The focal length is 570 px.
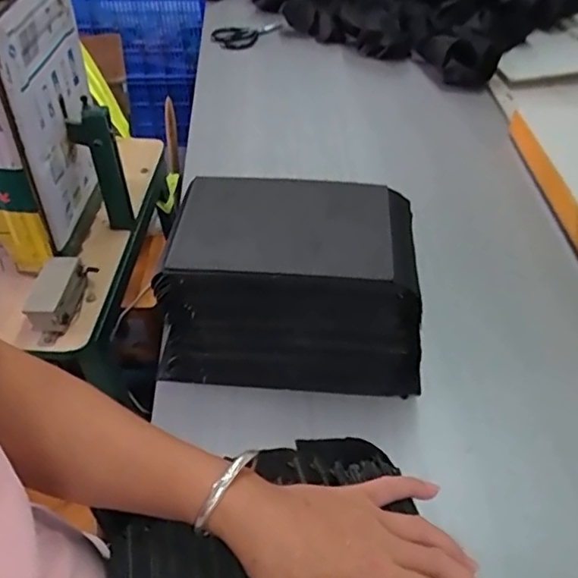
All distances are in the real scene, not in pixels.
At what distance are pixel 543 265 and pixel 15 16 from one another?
71.5 cm

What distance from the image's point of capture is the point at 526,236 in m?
0.839

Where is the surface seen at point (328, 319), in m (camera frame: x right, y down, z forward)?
(0.040, 0.031, 0.582)

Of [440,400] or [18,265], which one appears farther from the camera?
[18,265]

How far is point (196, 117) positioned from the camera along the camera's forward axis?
3.537 feet

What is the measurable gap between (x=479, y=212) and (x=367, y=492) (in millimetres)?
620

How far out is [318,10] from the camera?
1.284m

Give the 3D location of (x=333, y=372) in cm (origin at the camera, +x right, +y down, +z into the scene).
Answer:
(5.0, 9.4, 63.7)

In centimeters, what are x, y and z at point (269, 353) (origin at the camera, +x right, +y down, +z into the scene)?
(-2.1, 7.0, 62.2)

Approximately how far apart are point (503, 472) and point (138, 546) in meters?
0.371

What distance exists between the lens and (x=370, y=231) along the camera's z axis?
0.593 meters

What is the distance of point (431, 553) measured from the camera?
363 millimetres

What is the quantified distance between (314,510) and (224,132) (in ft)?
2.716

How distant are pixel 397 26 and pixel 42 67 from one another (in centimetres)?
81.2

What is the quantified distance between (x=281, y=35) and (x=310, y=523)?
3.980 feet

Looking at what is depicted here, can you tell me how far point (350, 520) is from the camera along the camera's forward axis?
0.361 metres

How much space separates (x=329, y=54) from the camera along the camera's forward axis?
1266 mm

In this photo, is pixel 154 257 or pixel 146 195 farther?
pixel 154 257

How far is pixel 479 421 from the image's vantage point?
615 millimetres

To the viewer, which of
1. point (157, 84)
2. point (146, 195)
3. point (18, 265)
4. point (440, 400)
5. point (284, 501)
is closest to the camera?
point (284, 501)

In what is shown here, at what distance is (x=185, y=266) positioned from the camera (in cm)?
54.8

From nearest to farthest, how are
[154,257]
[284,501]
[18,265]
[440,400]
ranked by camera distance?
1. [284,501]
2. [440,400]
3. [18,265]
4. [154,257]

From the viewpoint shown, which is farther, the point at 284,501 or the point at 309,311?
the point at 309,311
